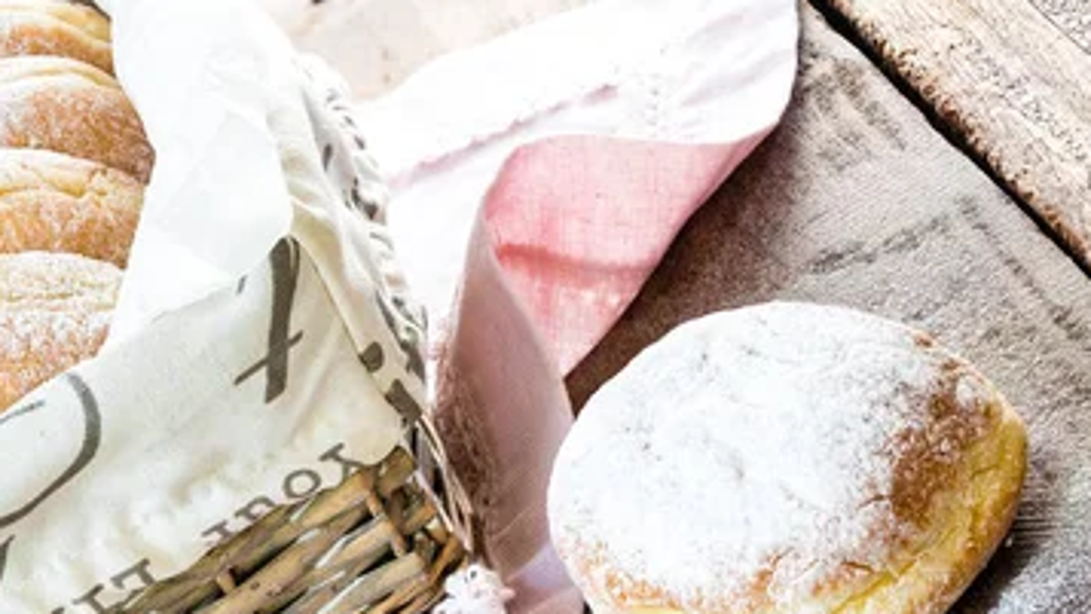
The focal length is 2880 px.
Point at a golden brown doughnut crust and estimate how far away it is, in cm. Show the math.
Location: (734, 496)
Edge pixels: (557, 545), (1022, 441)
Apparent size = √((1022 − 557)² + (545 − 441)²) = 476 px
Actual size ≈ 8.8 cm
Distance from the camera = focal length × actual size ÷ apparent size = 2880 × 8.8 ÷ 476 = 53.2 cm
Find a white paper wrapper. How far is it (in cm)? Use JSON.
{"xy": [38, 484], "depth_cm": 52.9}
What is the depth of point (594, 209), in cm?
64.4
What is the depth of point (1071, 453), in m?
0.55
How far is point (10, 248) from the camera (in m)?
0.59
